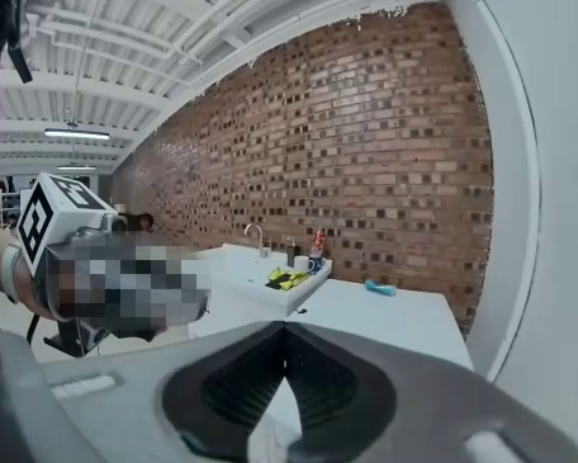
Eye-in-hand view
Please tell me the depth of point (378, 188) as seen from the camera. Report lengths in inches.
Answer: About 38.0in
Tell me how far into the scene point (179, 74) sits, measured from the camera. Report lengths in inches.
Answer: About 72.5in
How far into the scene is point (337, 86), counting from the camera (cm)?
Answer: About 99.3cm
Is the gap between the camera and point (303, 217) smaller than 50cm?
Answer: No
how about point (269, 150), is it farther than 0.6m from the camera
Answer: Yes
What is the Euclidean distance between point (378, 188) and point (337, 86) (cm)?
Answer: About 68.9cm
